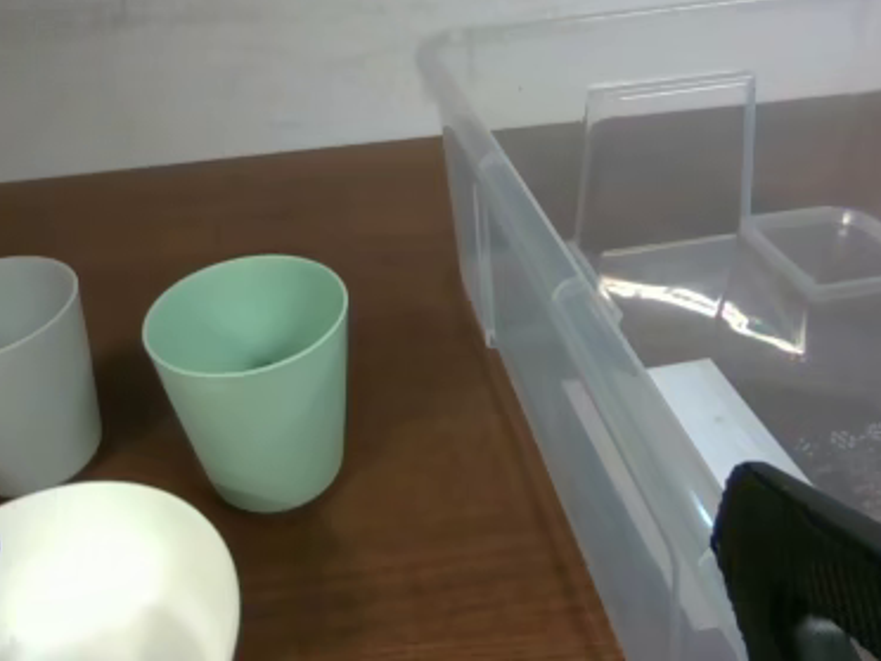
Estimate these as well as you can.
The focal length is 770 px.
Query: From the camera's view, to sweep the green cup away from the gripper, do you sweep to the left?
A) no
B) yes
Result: B)
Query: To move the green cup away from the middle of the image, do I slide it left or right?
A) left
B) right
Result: A)
